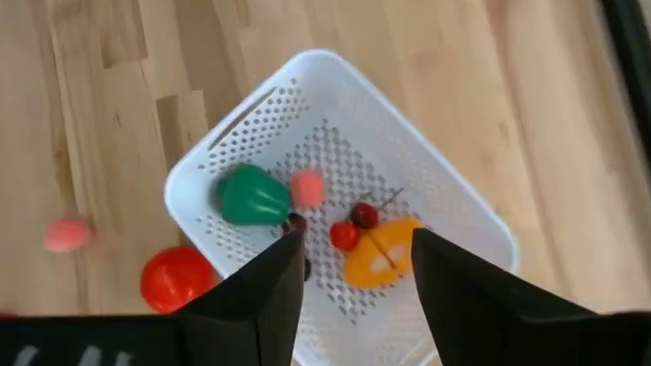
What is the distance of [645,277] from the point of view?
28.1 cm

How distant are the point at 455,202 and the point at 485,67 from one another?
0.476 ft

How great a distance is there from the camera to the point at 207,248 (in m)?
0.219

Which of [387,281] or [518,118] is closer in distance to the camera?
[387,281]

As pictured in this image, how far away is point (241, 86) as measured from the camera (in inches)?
12.36

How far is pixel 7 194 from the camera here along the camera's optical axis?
317mm

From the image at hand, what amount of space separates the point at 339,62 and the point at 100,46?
0.250m

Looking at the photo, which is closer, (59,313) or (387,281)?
(387,281)

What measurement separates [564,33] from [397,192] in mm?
209

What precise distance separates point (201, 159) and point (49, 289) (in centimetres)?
21.0

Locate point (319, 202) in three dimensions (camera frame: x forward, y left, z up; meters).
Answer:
(0.286, 0.005, -0.016)

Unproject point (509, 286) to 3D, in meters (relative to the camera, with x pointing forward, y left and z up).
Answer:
(0.066, -0.036, -0.020)

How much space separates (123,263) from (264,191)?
15.4 centimetres

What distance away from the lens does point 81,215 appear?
1.022 ft

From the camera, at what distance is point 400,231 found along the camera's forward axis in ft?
0.871

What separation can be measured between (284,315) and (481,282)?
0.141 ft

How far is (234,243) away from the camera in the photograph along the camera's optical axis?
0.258 m

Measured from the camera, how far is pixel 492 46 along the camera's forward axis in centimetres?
30.5

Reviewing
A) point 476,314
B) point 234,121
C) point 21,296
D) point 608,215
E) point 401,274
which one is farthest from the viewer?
point 21,296

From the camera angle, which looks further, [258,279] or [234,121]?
[234,121]

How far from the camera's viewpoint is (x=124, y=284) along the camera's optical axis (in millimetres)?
305

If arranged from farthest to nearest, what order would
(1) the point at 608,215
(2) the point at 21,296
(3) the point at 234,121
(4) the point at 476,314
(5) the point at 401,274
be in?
(2) the point at 21,296, (1) the point at 608,215, (5) the point at 401,274, (3) the point at 234,121, (4) the point at 476,314

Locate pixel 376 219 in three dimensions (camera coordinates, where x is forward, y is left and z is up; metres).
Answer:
(0.282, -0.042, -0.029)
